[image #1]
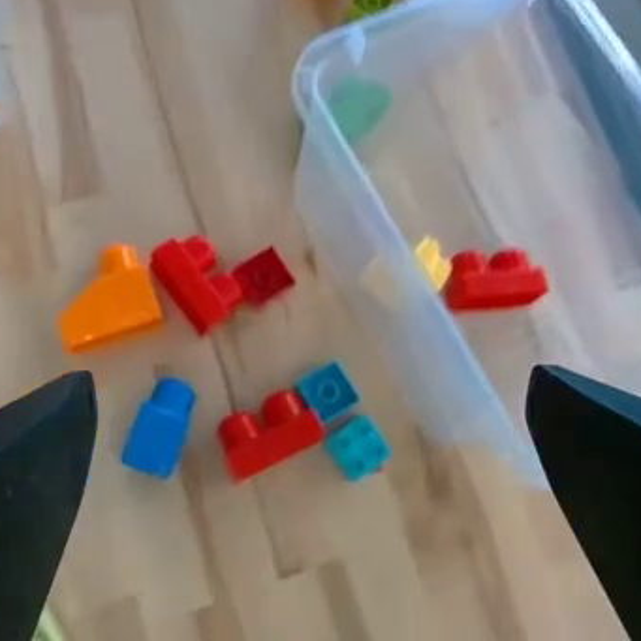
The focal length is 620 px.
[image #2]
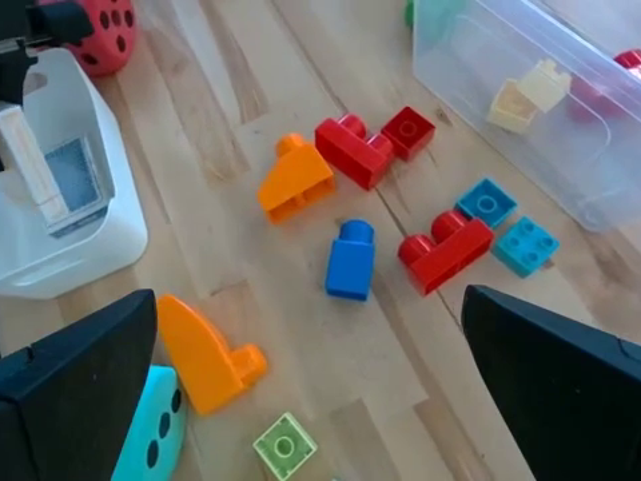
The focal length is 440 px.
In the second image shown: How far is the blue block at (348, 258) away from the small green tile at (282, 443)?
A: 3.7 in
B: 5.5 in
B
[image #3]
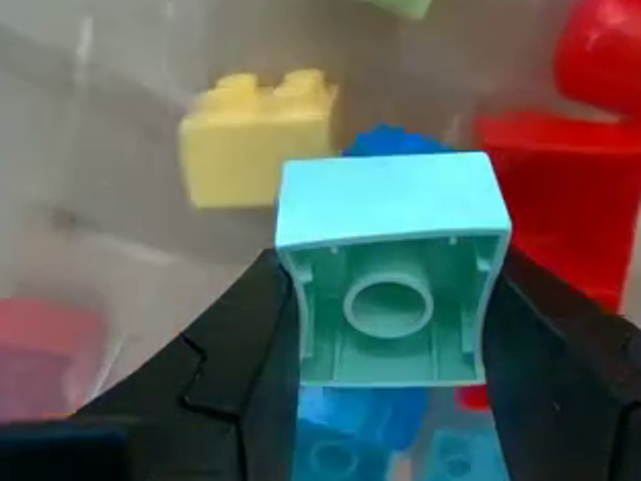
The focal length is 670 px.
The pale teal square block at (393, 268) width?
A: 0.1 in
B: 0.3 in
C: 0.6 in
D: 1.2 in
D
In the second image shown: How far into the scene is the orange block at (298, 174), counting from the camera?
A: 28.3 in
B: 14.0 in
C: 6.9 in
B
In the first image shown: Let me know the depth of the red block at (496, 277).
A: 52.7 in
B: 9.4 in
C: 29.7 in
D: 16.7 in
D
